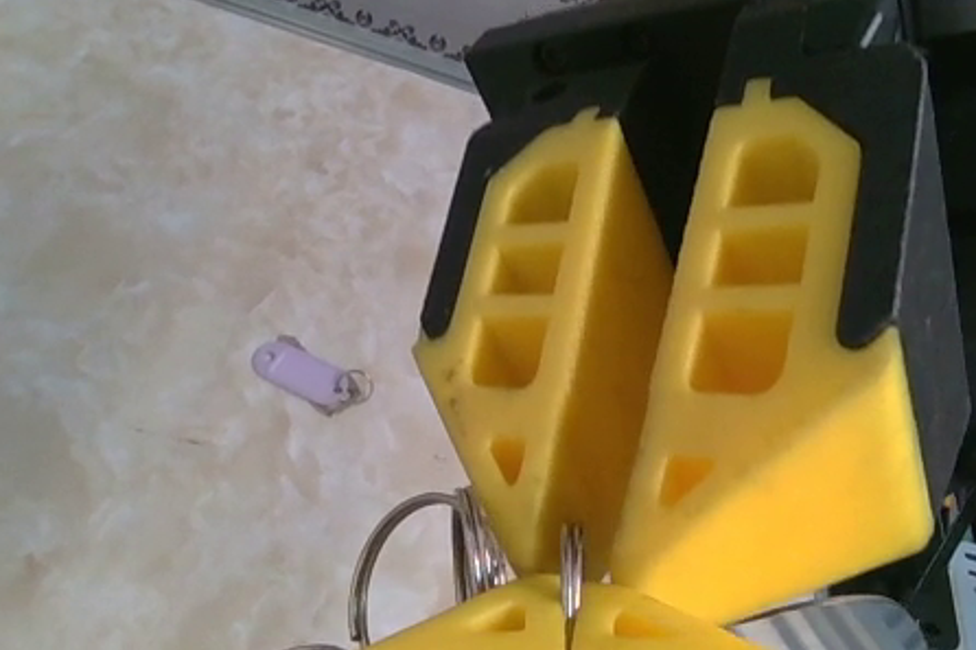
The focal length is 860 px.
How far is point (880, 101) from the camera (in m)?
0.099
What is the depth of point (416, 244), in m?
0.510
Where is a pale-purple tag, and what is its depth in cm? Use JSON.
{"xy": [305, 370], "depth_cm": 43.4}
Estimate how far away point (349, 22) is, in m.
0.680
